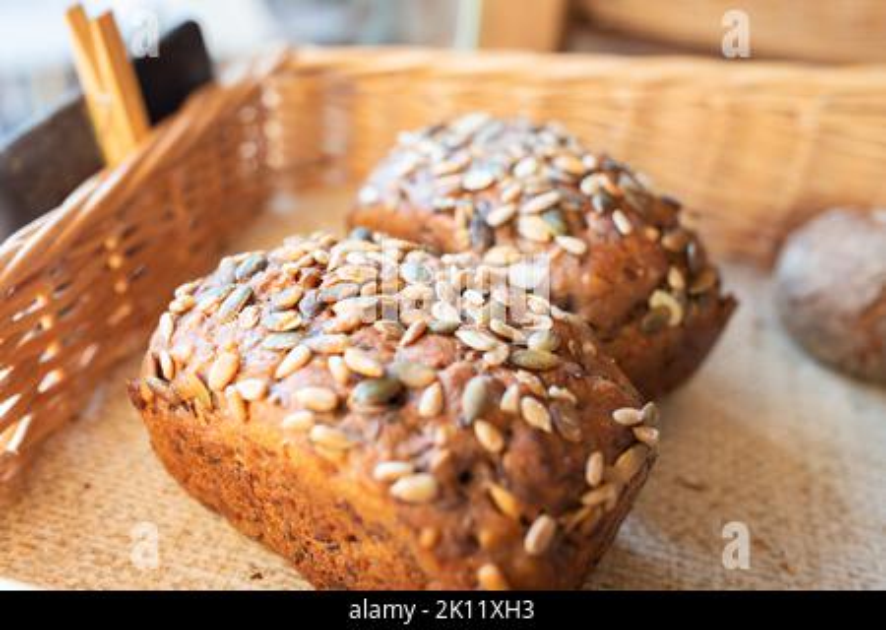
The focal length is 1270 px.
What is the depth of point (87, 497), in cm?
47.4
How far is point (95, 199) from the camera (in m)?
0.496
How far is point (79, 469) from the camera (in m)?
0.487
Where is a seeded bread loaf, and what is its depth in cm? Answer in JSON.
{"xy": [394, 416], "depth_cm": 38.7}
